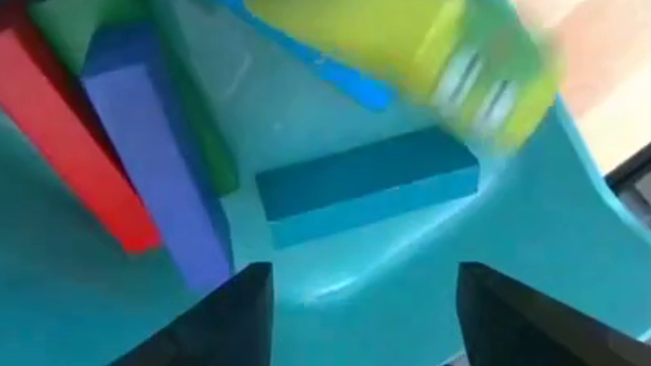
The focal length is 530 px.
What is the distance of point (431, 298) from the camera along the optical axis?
22.0 cm

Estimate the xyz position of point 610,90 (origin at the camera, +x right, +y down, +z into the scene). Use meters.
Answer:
(0.111, -0.036, 0.209)

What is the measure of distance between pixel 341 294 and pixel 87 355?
0.119 meters

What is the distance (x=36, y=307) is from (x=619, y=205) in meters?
0.176

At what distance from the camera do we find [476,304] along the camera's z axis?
92 mm

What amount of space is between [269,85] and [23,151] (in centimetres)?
7.7

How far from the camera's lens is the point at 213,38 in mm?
154

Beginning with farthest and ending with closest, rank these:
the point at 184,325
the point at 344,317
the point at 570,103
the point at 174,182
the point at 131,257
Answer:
the point at 344,317 > the point at 570,103 > the point at 131,257 > the point at 174,182 > the point at 184,325

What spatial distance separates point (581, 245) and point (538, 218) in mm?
20

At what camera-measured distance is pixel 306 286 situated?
0.794 feet

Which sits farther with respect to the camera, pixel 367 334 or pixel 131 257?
pixel 367 334

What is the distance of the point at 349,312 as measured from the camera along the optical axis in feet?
0.782

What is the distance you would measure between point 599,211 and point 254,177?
117mm

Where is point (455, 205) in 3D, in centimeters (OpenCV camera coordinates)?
(5.4, 0.9, 22.3)

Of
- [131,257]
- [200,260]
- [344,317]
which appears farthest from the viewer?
[344,317]

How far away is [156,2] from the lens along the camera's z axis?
14.3 cm

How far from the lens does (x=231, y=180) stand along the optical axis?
17.9 centimetres

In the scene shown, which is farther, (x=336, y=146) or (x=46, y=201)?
(x=336, y=146)

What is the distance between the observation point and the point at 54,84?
0.128m

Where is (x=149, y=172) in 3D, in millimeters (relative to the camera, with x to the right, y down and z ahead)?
(-45, -3, 135)

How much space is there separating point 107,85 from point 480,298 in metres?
0.089

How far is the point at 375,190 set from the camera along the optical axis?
0.180 m

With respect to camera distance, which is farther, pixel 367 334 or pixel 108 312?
pixel 367 334
